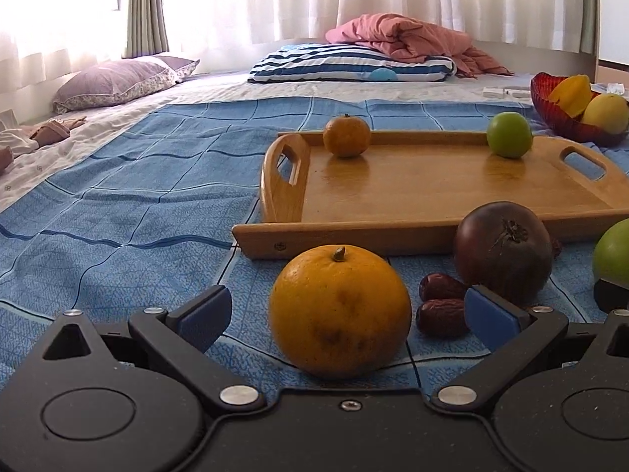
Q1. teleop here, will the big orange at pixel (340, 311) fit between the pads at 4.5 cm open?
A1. No.

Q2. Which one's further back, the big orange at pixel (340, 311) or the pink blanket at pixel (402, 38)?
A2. The pink blanket.

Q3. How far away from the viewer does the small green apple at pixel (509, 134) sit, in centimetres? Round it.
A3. About 42 cm.

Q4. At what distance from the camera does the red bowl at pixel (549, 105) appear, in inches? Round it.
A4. About 23 in.

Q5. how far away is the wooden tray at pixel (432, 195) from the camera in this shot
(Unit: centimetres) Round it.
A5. About 34 cm.

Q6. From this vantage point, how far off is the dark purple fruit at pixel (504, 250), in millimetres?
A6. About 198 mm.

